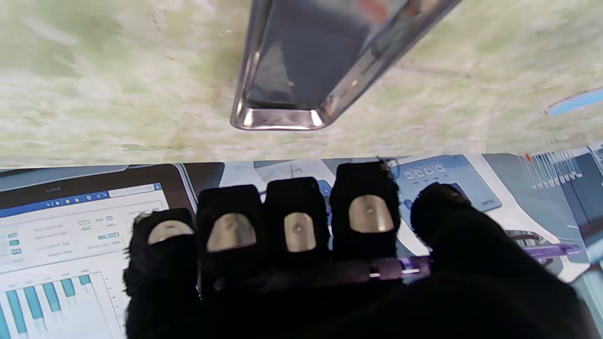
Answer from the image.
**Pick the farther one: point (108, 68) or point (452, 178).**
point (452, 178)

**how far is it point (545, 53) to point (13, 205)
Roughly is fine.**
approx. 74 cm

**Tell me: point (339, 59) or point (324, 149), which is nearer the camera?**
point (339, 59)

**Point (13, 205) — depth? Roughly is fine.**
approx. 41 cm

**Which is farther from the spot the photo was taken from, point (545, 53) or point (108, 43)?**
point (545, 53)

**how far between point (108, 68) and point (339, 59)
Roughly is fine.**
approx. 18 cm

